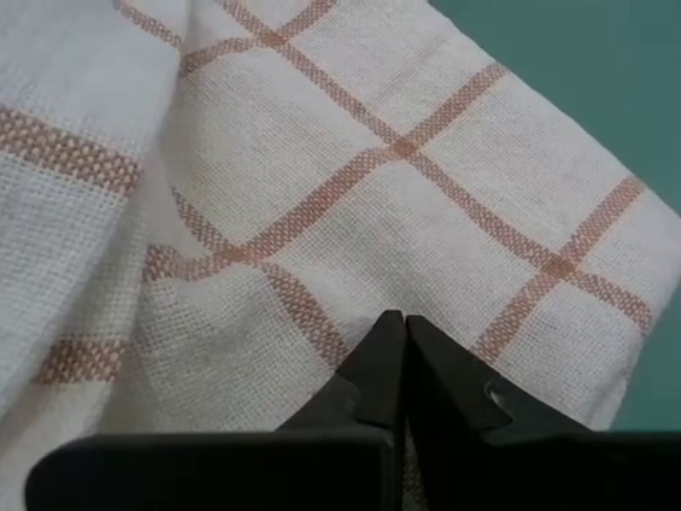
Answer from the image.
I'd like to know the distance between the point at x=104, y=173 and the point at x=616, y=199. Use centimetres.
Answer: 12.4 cm.
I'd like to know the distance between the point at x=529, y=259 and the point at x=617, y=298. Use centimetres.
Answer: 2.3 cm.
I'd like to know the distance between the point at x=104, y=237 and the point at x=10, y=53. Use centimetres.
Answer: 4.0 cm.
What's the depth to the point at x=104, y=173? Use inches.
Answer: 3.5 in.
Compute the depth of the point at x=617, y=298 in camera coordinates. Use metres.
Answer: 0.109 m.
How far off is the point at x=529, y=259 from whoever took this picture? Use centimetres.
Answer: 11.2 cm.
